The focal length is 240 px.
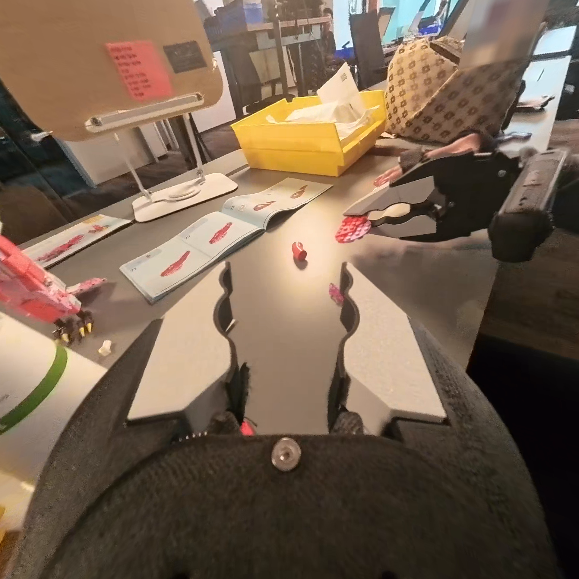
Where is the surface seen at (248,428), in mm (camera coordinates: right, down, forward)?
(-31, 103, 181)

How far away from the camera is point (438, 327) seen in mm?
221

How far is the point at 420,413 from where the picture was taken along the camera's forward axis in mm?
62

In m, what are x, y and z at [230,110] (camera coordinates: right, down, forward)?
(-1.055, -3.187, 4.325)

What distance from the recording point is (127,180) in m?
3.264

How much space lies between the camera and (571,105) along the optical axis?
1.344 metres

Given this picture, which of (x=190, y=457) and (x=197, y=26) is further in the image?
(x=197, y=26)

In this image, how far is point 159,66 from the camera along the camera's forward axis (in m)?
0.444

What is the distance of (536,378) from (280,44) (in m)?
1.153

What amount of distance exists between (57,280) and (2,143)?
4.248m

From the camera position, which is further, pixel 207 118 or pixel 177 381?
pixel 207 118

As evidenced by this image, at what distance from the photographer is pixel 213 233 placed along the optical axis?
1.285ft

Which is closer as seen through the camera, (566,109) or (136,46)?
(136,46)

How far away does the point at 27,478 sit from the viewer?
0.514ft

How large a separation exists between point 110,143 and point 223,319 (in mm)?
4409

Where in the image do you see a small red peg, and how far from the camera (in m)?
(298, 250), 0.315 m

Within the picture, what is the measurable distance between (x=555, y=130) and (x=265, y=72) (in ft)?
9.630

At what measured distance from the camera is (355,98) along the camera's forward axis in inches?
21.30
